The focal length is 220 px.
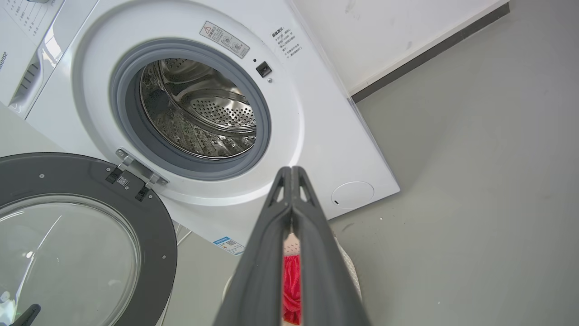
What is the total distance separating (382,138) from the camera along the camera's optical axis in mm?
826

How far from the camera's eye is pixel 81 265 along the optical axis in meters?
0.43

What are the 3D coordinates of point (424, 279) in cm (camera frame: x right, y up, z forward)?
(29.6, -25.3, 47.3)

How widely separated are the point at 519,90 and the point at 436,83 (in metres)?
0.26

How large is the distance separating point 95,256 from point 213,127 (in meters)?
0.60

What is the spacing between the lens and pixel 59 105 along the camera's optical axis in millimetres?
458

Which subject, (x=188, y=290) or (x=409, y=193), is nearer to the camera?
(x=409, y=193)

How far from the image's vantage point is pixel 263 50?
39.7 centimetres

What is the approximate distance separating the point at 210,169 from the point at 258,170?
14.1 centimetres

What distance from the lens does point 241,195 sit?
638 mm

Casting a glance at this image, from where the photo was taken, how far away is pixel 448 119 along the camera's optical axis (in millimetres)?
696

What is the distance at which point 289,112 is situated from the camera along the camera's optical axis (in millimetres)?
475

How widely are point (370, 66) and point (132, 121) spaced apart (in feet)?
2.99

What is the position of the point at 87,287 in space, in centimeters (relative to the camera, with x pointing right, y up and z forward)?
(-40.3, -25.4, 43.3)

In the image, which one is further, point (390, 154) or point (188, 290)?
point (188, 290)

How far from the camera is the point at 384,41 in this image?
0.91 m

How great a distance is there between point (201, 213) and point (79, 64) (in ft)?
1.49

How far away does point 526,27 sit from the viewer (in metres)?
0.72

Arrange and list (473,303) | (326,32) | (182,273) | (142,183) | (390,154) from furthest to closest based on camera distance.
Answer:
(182,273), (326,32), (390,154), (142,183), (473,303)

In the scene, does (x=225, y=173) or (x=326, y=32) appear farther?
(x=326, y=32)

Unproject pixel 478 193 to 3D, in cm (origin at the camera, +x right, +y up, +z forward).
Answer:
(44.9, -7.4, 51.3)

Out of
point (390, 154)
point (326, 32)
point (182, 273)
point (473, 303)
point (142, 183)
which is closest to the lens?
point (473, 303)

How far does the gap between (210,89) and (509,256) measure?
3.123 feet
